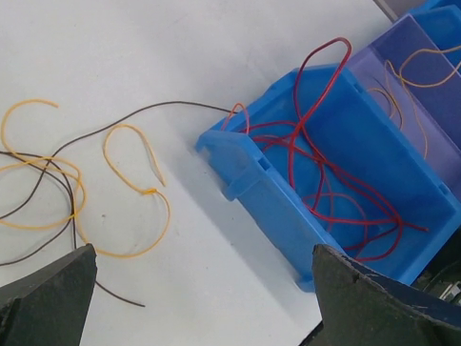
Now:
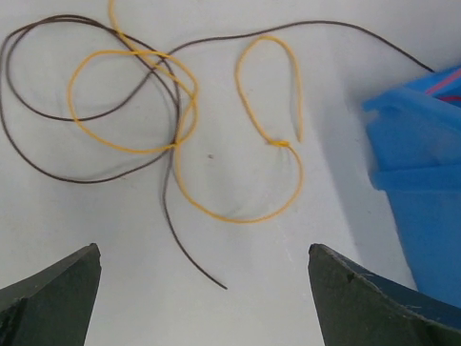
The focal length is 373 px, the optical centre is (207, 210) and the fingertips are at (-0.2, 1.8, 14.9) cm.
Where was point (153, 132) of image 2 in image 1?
[57, 211]
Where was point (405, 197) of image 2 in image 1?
[245, 197]
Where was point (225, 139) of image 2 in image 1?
[110, 201]
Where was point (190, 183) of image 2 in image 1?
[93, 238]
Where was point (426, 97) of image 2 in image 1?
[219, 132]
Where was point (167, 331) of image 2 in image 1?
out of view
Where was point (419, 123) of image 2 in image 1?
[224, 148]
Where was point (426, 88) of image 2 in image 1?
[220, 127]
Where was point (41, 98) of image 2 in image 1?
out of view
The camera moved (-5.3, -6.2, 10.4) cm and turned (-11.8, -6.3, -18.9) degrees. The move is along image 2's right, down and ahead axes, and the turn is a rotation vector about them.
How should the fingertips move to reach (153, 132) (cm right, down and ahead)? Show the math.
Same point in image 1: (57, 211)
Lens distortion: small
With the camera's turn undone = (57, 211) rotated by (11.8, 6.3, 18.9) degrees = (118, 93)
Disparity in y = 93 - 132 = -39 px
Pixels from centre = 93 - 210 = -117 px
Depth = (focal length * move down - pixels from centre * move ahead) / disparity = (373 * (-6.2) - (-117) * 10.4) / (-39) = (-2312.6 - (-1216.8)) / (-39) = -1095.8 / (-39) = 28.1 cm
Right of the camera = (x - centre x) * depth / focal length = (153 - 207) * 28.1 / 373 = -4.1 cm
Down from the camera = (y - centre y) * depth / focal length = (132 - 210) * 28.1 / 373 = -5.9 cm
Offset = (right, down, depth) - fingertips = (-4.1, -5.9, 28.1) - (-0.2, 1.8, 14.9) = (-3.9, -7.7, 13.2) cm
Between the fingers? no
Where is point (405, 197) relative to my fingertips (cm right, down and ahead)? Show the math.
Same point in image 1: (245, 197)
Lens distortion: small
With the camera's turn undone = (245, 197) rotated by (11.8, 6.3, 18.9) degrees = (303, 140)
Disparity in x = 303 - 405 = -102 px
Pixels from centre = 303 - 207 = 96 px
Depth = (focal length * move right - pixels from centre * move ahead) / disparity = (373 * (-5.3) - 96 * 10.4) / (-102) = (-1976.9 - 998.4) / (-102) = -2975.3 / (-102) = 29.2 cm
Right of the camera = (x - centre x) * depth / focal length = (405 - 207) * 29.2 / 373 = 15.5 cm
Down from the camera = (y - centre y) * depth / focal length = (197 - 210) * 29.2 / 373 = -1.0 cm
Offset = (right, down, depth) - fingertips = (15.5, -1.0, 29.2) - (-0.2, 1.8, 14.9) = (15.7, -2.8, 14.3) cm
Between the fingers? no
